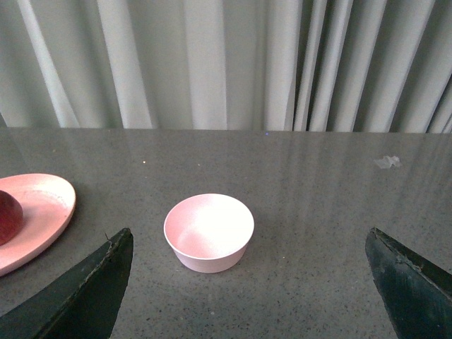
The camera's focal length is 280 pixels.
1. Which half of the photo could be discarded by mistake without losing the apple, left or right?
Right.
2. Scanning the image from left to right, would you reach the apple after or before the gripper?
Before.
